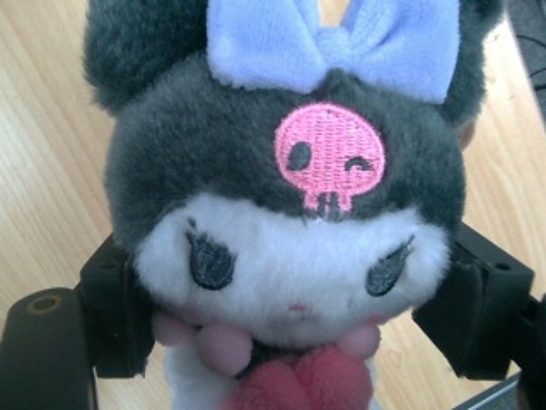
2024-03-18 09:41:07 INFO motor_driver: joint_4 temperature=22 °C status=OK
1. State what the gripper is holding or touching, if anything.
The gripper appears to be holding a black and white plush toy between its two black jaws.
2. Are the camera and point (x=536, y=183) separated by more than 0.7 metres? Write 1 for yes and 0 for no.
0
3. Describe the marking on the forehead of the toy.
It is an embroidered pink skull with dark eyes, one of which looks like it's winking.
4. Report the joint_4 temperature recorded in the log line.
The joint_4 temperature is 22 °C.
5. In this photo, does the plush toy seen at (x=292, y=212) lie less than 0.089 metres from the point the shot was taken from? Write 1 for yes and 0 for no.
1
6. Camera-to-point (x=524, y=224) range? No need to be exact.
0.36 metres
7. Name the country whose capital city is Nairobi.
Nairobi is the capital of Kenya.
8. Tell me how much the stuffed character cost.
Can't tell from the photo.
